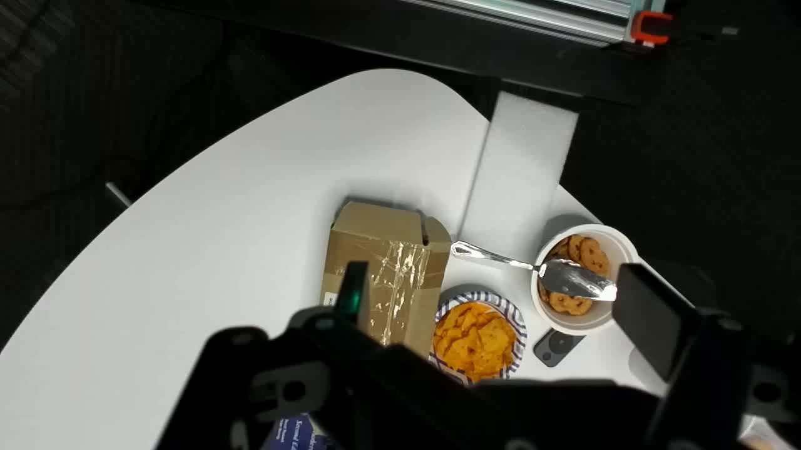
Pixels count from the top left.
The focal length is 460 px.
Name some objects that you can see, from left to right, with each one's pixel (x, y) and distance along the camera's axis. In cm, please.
- cardboard box: [407, 252], 55.9 cm
- orange chip: [485, 362], 65.3 cm
- orange chip: [494, 339], 64.5 cm
- patterned paper bowl: [511, 314], 63.3 cm
- white foam block: [526, 145], 61.1 cm
- black smartphone: [553, 347], 68.0 cm
- brown cookie: [558, 301], 63.9 cm
- metal spoon: [567, 277], 58.9 cm
- brown cookie: [575, 241], 62.7 cm
- brown cookie: [579, 306], 64.2 cm
- brown cookie: [592, 257], 63.5 cm
- white bowl: [617, 248], 62.5 cm

